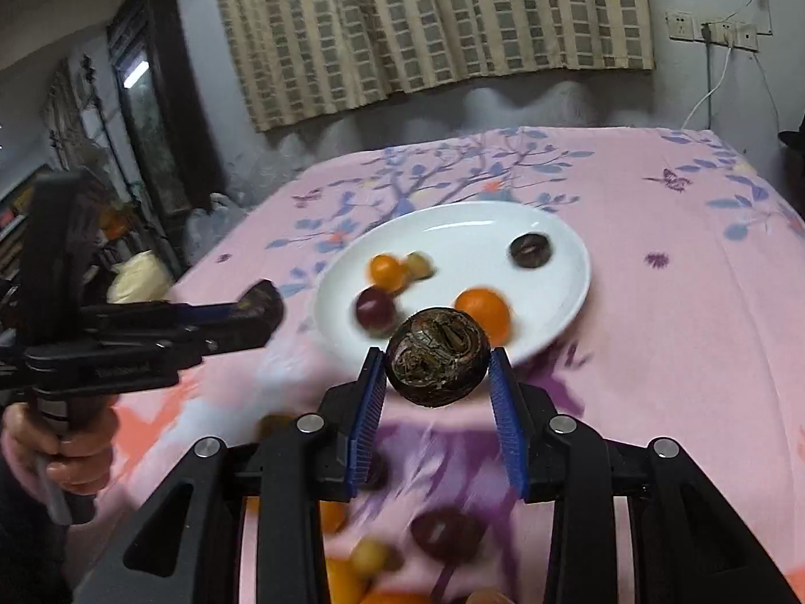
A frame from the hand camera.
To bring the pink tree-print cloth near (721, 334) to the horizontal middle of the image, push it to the left.
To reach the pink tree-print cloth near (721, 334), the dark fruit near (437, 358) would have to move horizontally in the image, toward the right.
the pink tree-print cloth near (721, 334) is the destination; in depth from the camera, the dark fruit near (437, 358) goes farther
